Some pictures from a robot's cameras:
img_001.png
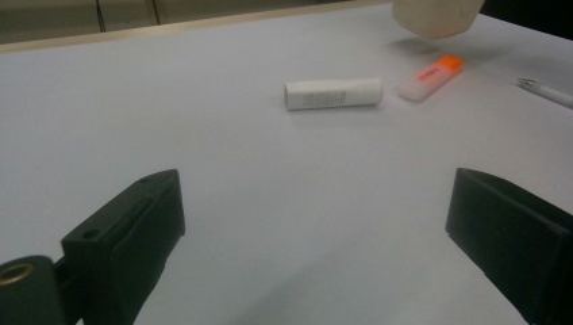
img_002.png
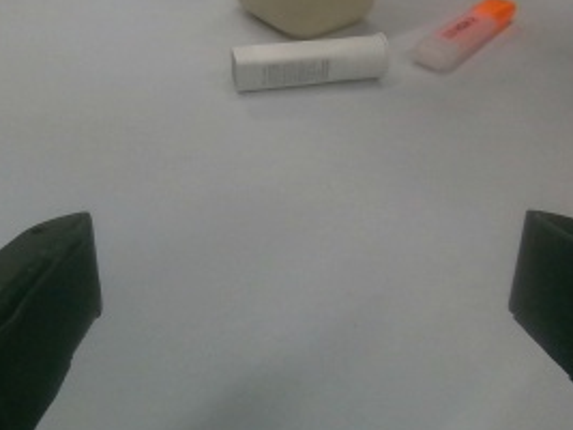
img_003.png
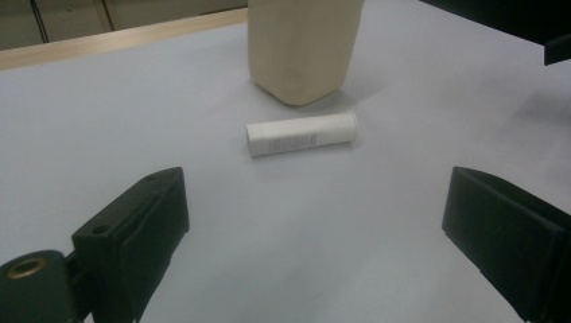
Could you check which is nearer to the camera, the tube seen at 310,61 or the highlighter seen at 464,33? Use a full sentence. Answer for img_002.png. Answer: Measured from the camera, the closer of the tube seen at 310,61 and the highlighter seen at 464,33 is the tube.
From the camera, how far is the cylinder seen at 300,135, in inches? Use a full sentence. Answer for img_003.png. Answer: Measured from the camera, the cylinder seen at 300,135 is 8.9 inches away.
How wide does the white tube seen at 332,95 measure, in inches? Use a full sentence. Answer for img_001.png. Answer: The real-world width of the white tube seen at 332,95 is close to 0.9 inches.
